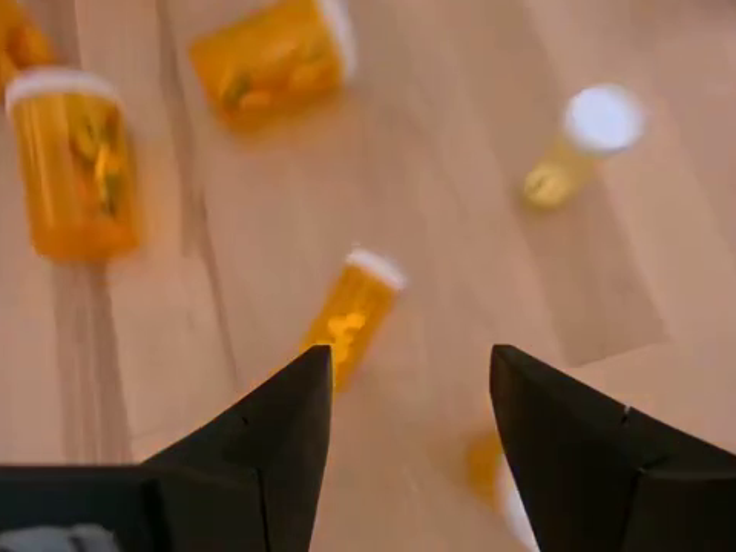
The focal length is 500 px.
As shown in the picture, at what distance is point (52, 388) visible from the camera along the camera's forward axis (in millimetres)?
204

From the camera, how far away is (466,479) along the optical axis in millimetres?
200

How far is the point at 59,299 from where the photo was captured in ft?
0.701

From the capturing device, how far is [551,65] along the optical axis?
25.6 cm

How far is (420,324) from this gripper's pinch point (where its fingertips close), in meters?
0.109

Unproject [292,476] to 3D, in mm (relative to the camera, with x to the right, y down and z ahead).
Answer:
(-11, 29, 70)

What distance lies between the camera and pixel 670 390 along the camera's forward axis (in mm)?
213

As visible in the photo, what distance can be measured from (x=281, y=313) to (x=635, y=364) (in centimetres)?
15.6

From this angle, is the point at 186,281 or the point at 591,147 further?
the point at 186,281

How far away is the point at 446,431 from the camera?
20.5 cm

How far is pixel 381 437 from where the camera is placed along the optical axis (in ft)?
0.667

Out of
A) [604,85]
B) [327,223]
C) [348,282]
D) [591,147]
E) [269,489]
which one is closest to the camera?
[269,489]

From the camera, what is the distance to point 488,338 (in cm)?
21.7

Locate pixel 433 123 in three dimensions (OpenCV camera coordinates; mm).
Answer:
(32, -75, 244)

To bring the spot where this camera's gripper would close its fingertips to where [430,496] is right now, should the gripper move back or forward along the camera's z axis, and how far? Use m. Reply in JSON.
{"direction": "forward", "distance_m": 0.089}

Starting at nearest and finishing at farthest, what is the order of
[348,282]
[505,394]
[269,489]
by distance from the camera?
[269,489] → [505,394] → [348,282]

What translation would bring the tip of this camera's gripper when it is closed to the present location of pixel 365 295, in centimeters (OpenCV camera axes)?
(-1.0, -1.1, 9.4)

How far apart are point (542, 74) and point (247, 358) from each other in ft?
0.662

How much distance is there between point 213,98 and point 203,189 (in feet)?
0.134

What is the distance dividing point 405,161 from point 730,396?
6.95 inches

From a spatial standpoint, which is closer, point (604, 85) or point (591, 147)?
point (591, 147)

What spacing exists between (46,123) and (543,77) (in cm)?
22.9

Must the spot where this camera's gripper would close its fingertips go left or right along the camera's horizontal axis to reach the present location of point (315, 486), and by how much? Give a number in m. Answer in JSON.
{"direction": "left", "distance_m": 0.019}

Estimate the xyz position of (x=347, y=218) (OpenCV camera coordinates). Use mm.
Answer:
(-10, -26, 229)

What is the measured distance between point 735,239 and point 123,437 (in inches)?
11.29

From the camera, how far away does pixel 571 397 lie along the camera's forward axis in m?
0.078

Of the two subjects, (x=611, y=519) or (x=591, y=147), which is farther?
(x=591, y=147)
